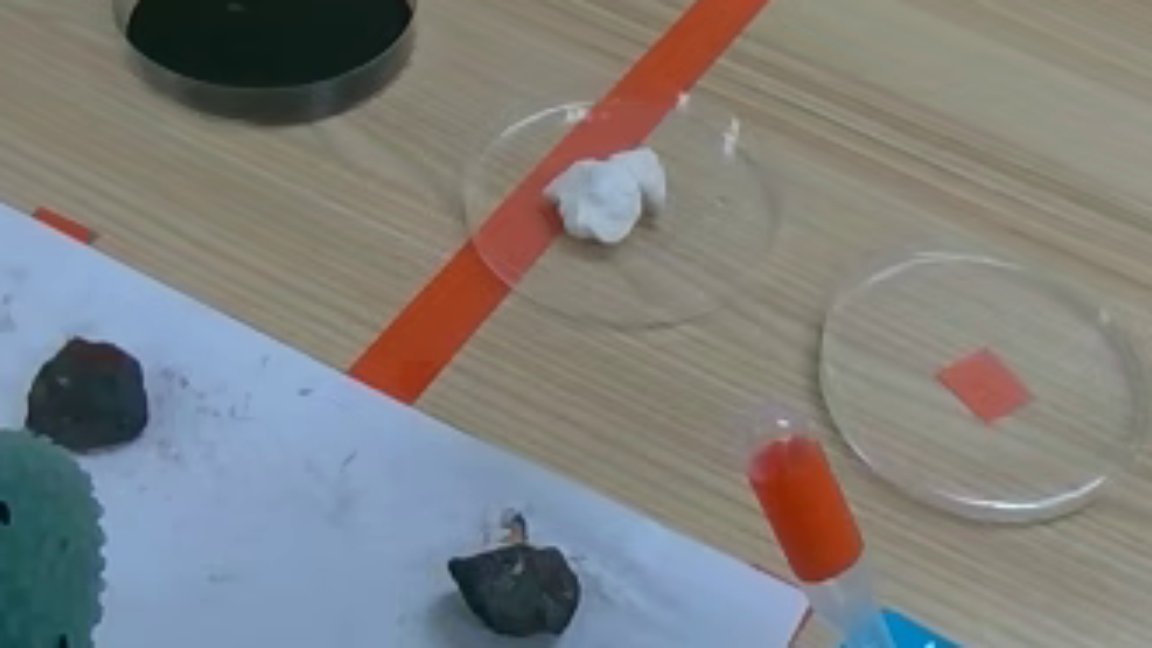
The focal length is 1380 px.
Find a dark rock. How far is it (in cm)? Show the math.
Pixel: (85, 394)
Edge pixels: (87, 341), (87, 450)
Size in pixels = 450 − 341 = 109 px
Real size ≈ 2.6 cm
Distance from the camera = focal length × real size / size in pixels = 1380 × 2.6 / 109 = 32.9 cm
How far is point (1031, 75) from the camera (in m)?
0.463
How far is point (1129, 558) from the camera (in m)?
0.353
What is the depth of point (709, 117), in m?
0.429
